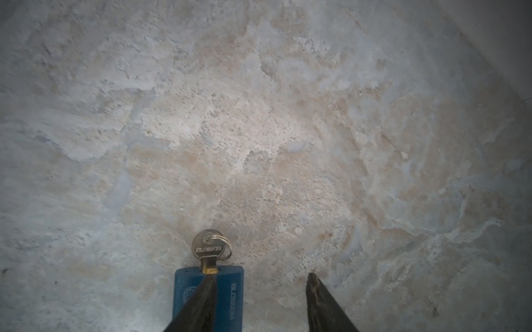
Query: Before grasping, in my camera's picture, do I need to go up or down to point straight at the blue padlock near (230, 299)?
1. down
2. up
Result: 1.
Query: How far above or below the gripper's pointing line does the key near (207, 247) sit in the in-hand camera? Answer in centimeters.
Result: 0.5 cm up
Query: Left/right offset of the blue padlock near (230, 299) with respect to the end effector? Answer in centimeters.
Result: 1.3 cm left
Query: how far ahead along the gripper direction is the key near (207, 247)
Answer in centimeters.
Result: 1.9 cm
